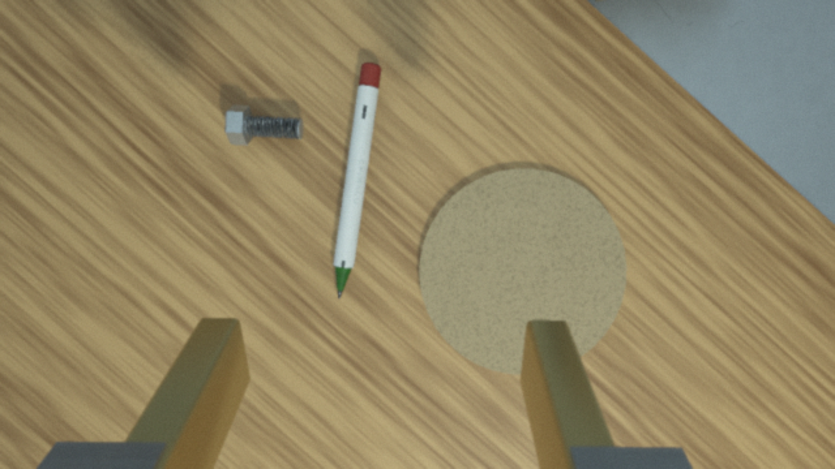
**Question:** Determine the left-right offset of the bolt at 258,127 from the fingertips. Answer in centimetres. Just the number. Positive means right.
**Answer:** -6.3

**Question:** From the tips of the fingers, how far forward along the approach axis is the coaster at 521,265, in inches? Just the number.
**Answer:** 4.1

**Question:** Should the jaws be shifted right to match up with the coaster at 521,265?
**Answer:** yep

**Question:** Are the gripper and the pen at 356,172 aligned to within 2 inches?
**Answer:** yep

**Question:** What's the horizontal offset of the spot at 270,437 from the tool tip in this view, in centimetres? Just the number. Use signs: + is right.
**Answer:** -6.2

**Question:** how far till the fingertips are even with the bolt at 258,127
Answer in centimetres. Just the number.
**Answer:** 12.2

